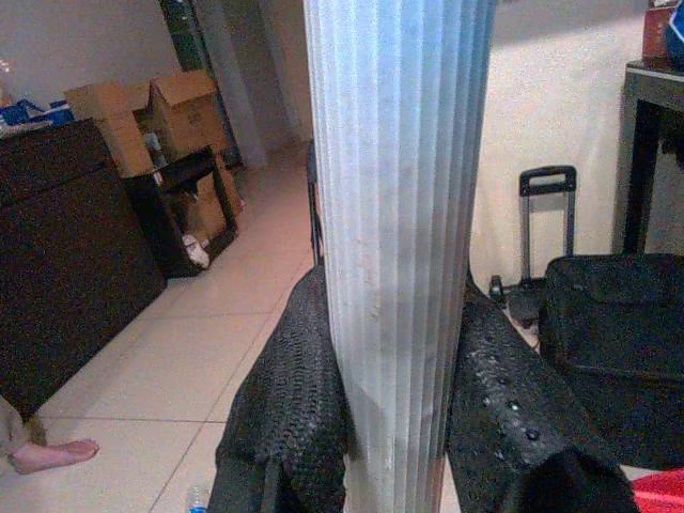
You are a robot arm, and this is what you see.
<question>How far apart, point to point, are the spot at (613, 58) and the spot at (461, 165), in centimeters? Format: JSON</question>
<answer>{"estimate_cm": 126.4}</answer>
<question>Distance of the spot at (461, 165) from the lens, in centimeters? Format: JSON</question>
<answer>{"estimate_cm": 5.8}</answer>
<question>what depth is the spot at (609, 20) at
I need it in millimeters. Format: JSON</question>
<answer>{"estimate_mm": 1015}</answer>
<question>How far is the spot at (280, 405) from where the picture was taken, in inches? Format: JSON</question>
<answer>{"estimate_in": 2.6}</answer>
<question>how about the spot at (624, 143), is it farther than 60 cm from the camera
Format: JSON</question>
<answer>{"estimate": true}</answer>
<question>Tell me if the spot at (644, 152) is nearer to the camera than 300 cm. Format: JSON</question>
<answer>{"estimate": true}</answer>
